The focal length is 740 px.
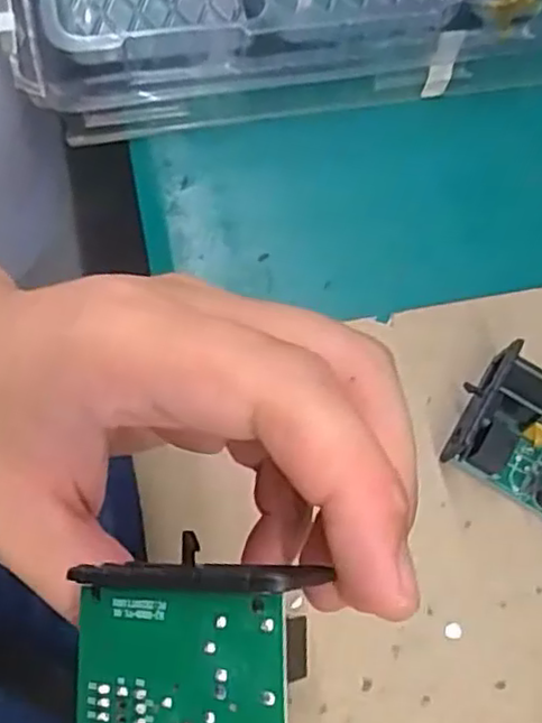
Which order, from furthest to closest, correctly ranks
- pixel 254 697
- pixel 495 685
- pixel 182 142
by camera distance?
1. pixel 182 142
2. pixel 495 685
3. pixel 254 697

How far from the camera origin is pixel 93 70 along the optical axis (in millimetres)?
336

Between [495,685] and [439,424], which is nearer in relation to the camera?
[495,685]

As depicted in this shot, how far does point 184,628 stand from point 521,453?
0.205 m

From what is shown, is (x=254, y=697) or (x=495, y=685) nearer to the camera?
(x=254, y=697)

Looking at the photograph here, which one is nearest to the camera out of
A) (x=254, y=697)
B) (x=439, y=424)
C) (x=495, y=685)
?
(x=254, y=697)

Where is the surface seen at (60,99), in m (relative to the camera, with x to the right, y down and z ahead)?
(-0.095, -0.115, 0.334)

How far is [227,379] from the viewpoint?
142mm

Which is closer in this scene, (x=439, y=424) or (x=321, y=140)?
(x=439, y=424)

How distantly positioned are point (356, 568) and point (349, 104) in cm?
28.9

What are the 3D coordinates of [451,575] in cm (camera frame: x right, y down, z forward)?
(7.0, 8.6, 29.0)

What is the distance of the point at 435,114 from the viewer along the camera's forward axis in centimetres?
38.5

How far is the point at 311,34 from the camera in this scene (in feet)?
1.138

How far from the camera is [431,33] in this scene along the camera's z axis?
1.195 ft

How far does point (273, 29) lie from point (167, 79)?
0.166 feet

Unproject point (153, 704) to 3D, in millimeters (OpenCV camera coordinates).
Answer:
(-24, 70, 142)

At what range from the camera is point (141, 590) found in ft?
0.489

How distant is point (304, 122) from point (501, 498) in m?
0.202

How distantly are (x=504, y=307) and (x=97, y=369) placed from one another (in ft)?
0.760

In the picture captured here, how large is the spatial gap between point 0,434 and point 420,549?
18.5 cm

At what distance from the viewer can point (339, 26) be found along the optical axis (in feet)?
1.116

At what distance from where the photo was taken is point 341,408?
0.142 metres

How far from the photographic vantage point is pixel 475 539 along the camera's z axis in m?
0.298
